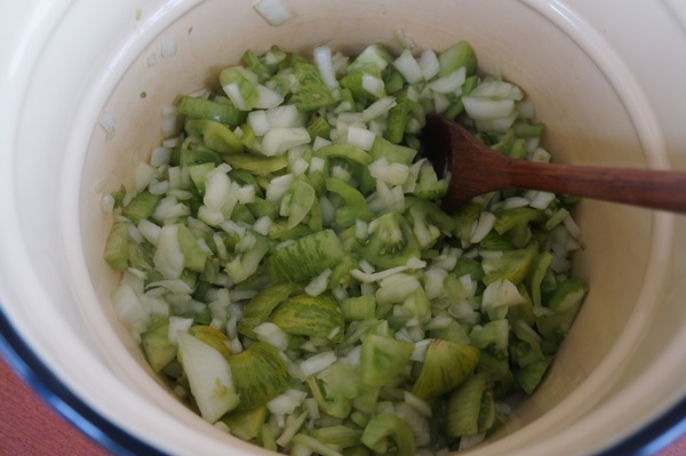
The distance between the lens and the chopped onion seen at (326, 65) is 466 millimeters.
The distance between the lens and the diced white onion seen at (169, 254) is 423 millimeters.
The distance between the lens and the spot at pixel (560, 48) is 438 millimeters.
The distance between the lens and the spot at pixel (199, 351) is 393 millimeters.
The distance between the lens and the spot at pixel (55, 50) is 385 millimeters.
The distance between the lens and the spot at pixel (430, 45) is 470 millimeters.
